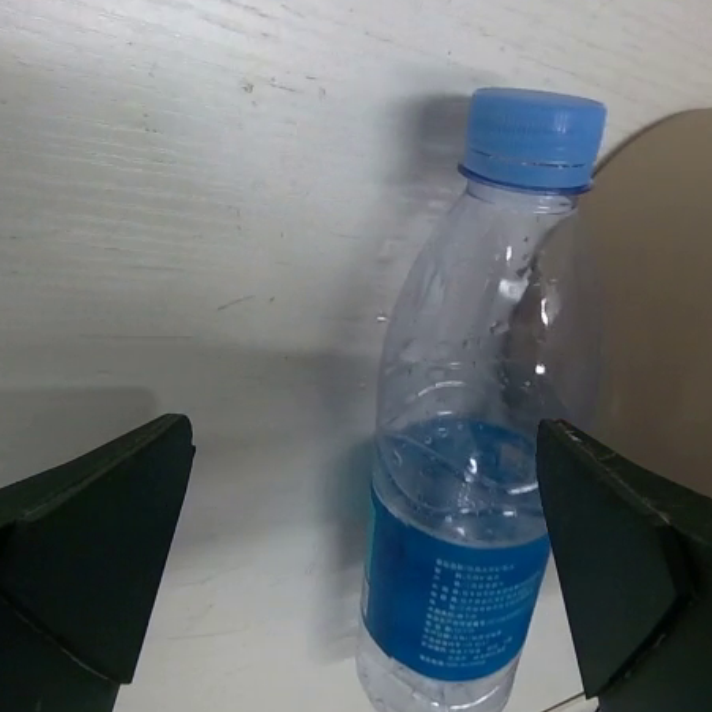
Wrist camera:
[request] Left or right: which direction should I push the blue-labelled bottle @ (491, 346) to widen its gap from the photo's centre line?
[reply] Right.
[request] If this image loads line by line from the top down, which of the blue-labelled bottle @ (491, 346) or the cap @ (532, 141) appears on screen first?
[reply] The cap.
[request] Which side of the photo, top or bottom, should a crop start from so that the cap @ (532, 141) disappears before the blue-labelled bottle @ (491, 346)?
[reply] Top.
